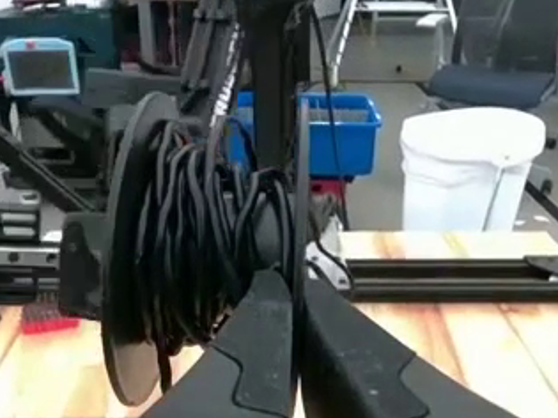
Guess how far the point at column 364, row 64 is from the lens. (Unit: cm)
I'd say 483 centimetres.
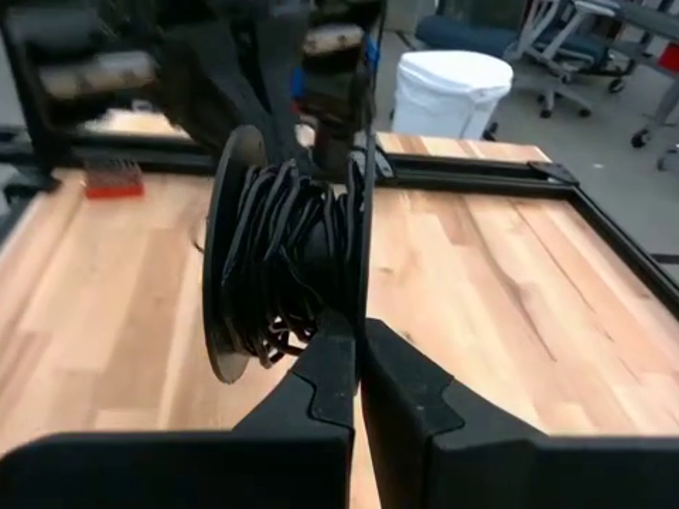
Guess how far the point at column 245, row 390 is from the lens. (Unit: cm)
I'd say 36 centimetres.
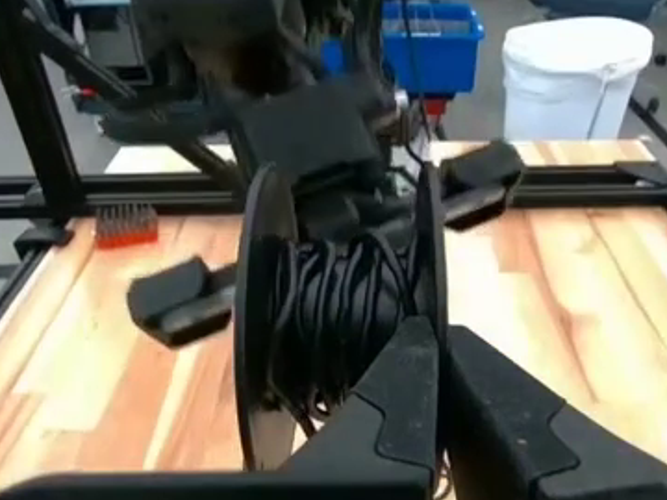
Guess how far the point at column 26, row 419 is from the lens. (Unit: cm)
I'd say 50 centimetres.
